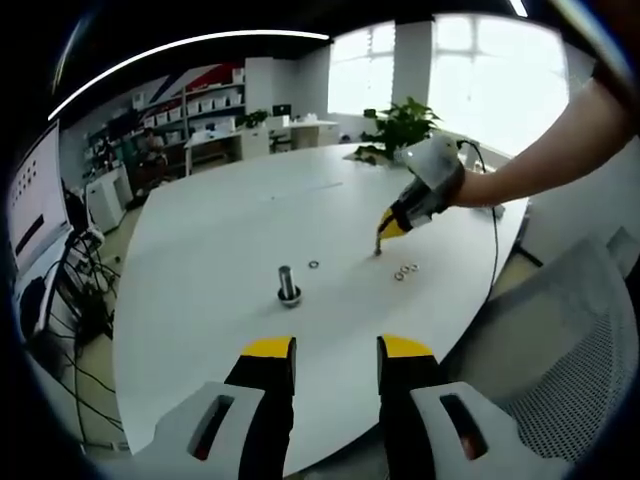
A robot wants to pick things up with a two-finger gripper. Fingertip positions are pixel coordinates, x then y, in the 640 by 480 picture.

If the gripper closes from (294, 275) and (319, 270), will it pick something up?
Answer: No

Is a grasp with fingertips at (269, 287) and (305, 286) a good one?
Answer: Yes

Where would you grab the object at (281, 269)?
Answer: [[274, 287], [300, 283]]

